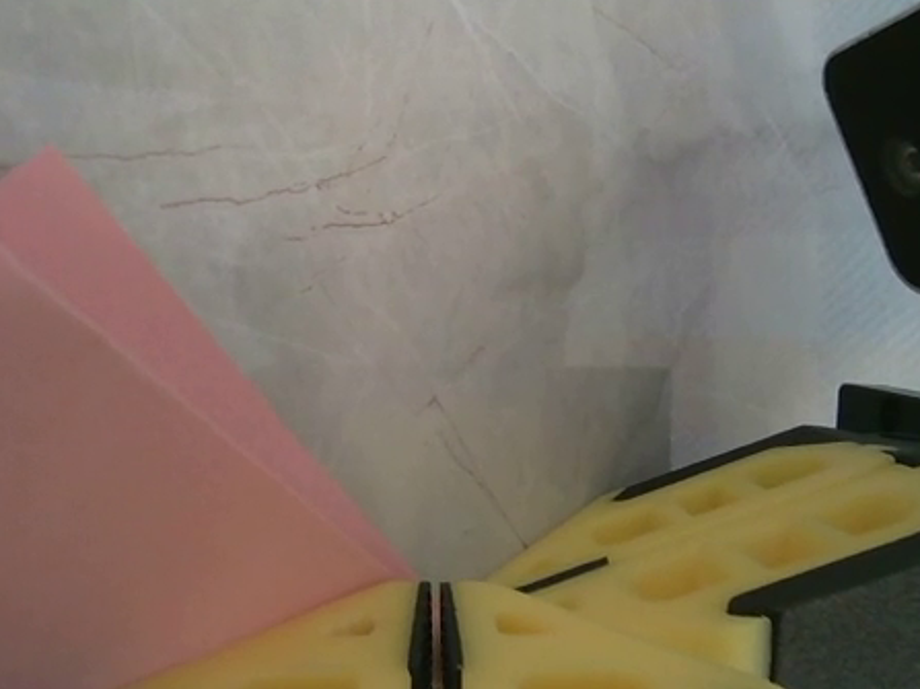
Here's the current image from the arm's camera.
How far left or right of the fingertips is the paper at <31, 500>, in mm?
Something like 33 millimeters to the left.

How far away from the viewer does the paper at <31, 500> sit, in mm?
That's 64 millimeters.

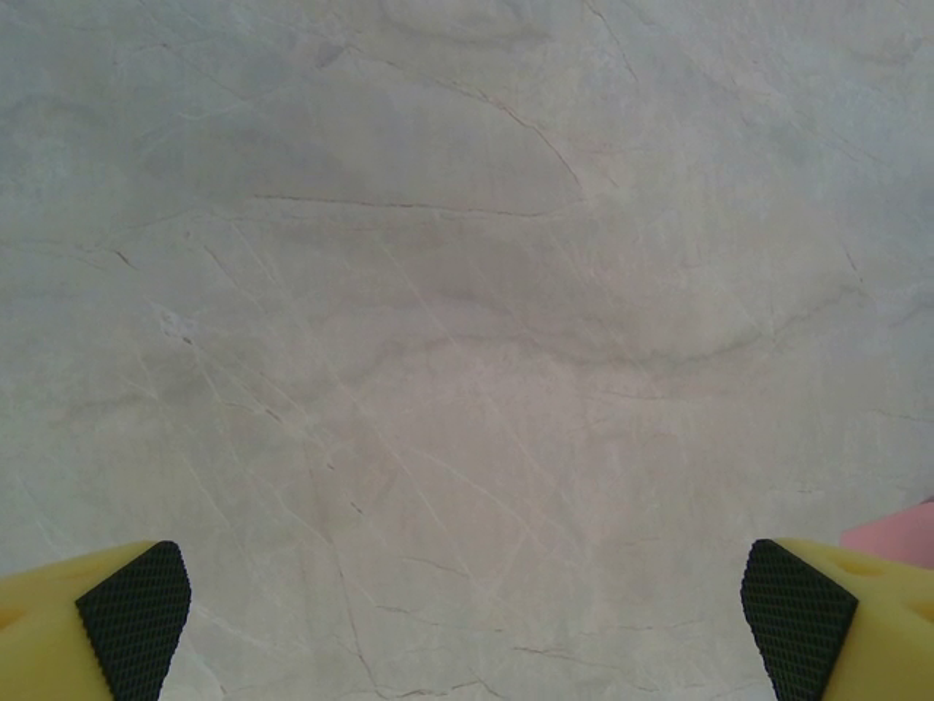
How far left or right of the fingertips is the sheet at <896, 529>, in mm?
Something like 222 millimeters to the right.

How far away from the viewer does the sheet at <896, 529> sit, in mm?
That's 288 millimeters.

